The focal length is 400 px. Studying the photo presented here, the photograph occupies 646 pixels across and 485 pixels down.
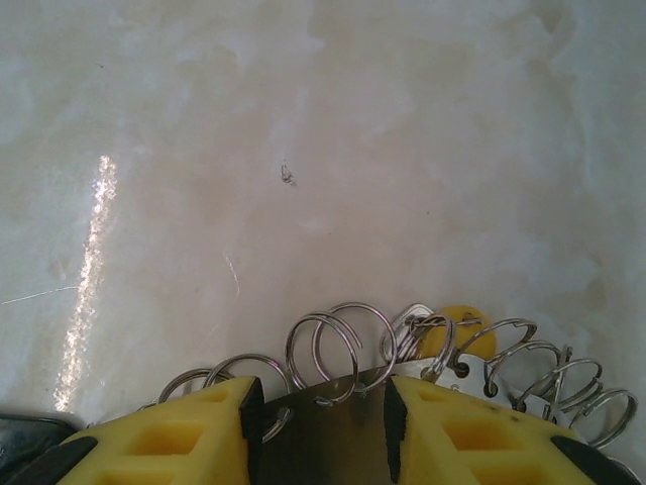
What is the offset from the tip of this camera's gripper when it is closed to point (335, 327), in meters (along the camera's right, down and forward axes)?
(0.003, -0.013, 0.017)

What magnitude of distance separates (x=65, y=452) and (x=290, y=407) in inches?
2.16

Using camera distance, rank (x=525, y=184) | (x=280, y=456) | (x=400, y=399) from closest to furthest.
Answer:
1. (x=400, y=399)
2. (x=280, y=456)
3. (x=525, y=184)

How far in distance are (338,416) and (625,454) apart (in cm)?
8.6

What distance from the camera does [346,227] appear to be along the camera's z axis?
0.116 metres

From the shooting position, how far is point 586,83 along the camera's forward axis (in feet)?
0.442

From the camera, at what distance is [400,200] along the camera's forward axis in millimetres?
119

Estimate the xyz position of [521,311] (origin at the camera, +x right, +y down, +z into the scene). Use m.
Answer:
(0.059, 0.019, 0.118)

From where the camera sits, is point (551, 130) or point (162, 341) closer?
point (162, 341)

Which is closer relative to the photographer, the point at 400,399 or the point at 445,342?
the point at 400,399

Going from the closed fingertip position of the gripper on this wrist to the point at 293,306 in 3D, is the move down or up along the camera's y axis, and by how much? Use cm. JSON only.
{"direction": "up", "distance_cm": 1.9}

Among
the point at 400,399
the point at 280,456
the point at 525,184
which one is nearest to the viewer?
the point at 400,399

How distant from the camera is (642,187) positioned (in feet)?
0.428

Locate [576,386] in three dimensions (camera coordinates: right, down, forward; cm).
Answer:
(7.5, 4.1, 11.6)

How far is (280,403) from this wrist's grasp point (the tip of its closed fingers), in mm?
18

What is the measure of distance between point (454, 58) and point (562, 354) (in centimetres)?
9.9

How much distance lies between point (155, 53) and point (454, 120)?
9.4 cm

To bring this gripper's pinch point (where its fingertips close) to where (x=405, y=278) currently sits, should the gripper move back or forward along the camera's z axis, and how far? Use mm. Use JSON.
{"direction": "forward", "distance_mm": 22}

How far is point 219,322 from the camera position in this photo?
4.22 inches

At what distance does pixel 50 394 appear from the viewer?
0.325 ft

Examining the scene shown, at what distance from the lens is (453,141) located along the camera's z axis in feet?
0.409

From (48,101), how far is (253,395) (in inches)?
3.92

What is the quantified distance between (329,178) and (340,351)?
0.050m

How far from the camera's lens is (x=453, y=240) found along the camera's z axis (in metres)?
0.119

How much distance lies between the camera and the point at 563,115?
5.17 inches

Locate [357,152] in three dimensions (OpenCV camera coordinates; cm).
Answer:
(1.0, -2.9, 12.0)
